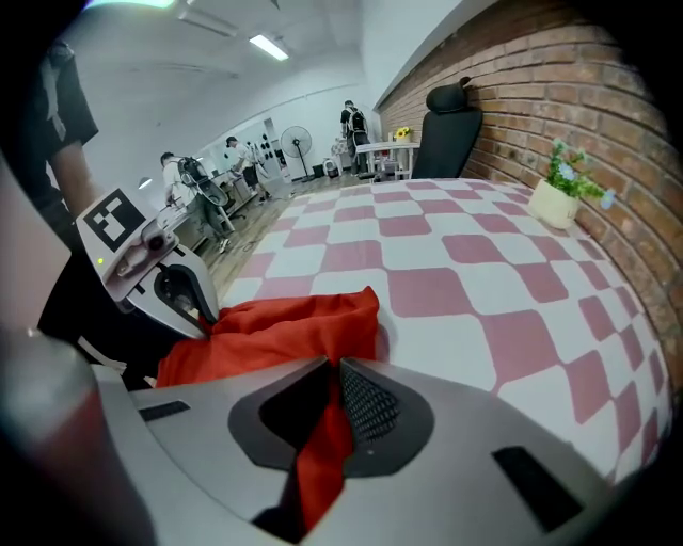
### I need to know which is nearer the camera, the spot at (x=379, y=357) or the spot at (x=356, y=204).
the spot at (x=379, y=357)

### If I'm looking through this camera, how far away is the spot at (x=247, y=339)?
approximately 138 mm

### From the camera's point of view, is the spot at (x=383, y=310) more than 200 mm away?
no

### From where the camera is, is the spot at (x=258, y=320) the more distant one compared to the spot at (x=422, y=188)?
no

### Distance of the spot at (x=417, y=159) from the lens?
approximately 816 mm

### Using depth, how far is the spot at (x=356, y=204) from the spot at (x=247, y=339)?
approximately 334 mm

